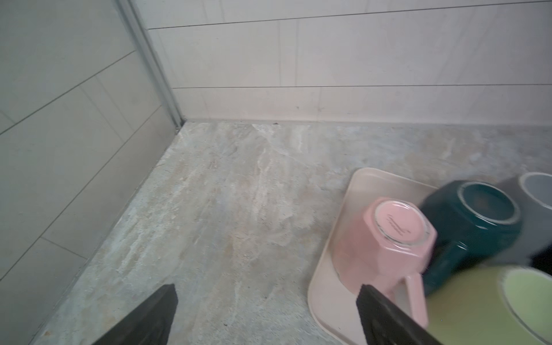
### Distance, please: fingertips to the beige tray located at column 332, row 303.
7.7in.

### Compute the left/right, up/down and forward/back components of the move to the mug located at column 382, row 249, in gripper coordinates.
Right: 4.2in / down: 1.6in / forward: 2.7in.

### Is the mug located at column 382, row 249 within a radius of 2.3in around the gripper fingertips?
Nope.

